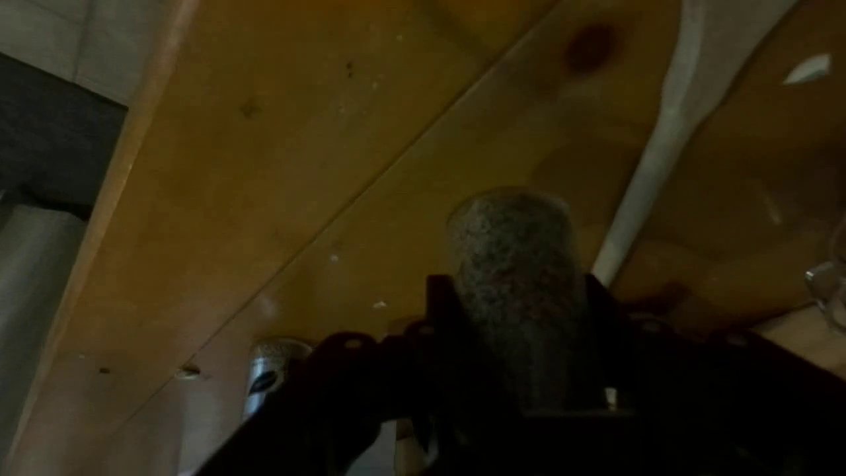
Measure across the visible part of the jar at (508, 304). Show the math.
Real size ≈ 3.6 cm
Endpoints: (466, 313), (585, 290)
Size in pixels = √((585 − 466)² + (313 − 290)²) = 121 px
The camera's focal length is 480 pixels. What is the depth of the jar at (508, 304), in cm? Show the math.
Depth = focal length × real size ÷ size in pixels = 480 × 3.6 ÷ 121 = 14.3 cm
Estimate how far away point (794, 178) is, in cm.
21.3
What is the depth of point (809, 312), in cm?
32.6
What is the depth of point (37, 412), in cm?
45.4
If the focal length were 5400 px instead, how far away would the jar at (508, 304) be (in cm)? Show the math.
Depth = focal length × real size ÷ size in pixels = 5400 × 3.6 ÷ 121 = 160.7 cm
